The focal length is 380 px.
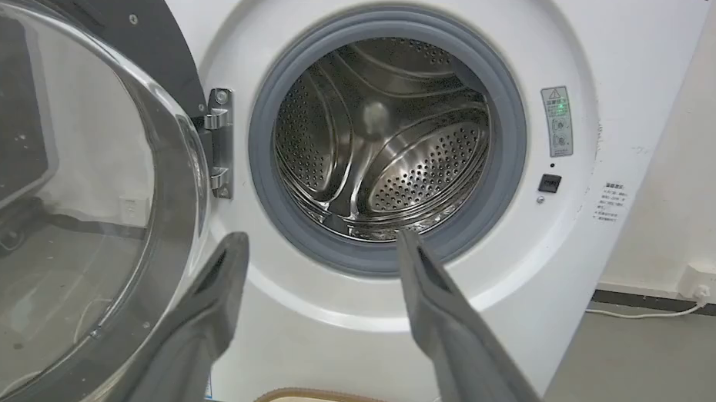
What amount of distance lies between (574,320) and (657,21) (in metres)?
0.367

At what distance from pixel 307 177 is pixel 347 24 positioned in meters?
0.489

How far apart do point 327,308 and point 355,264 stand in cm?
8.5

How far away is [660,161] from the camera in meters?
0.971

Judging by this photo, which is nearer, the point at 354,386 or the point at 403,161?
the point at 354,386

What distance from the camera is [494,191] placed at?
1.577 ft

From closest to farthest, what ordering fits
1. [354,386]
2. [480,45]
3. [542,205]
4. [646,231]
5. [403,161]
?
[480,45] < [542,205] < [354,386] < [403,161] < [646,231]

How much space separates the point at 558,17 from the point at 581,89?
0.083 meters

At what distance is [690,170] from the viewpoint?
0.986 metres

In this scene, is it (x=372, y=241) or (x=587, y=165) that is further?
(x=372, y=241)

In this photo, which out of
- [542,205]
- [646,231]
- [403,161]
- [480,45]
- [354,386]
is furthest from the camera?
[646,231]

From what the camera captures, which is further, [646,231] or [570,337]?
[646,231]

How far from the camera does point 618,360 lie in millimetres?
911

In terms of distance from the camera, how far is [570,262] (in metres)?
0.488

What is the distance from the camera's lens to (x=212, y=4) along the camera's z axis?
1.328 feet

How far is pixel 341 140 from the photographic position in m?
0.842

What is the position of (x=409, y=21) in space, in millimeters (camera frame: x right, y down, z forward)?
(54, -193, 419)

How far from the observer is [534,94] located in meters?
0.439

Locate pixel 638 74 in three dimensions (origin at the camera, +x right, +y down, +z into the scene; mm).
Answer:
(293, -132, 410)

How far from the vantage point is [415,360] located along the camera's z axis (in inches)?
21.87

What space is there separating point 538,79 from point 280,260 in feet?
1.285

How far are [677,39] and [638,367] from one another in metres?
0.821

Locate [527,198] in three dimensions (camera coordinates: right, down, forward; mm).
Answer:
(210, -2, 482)
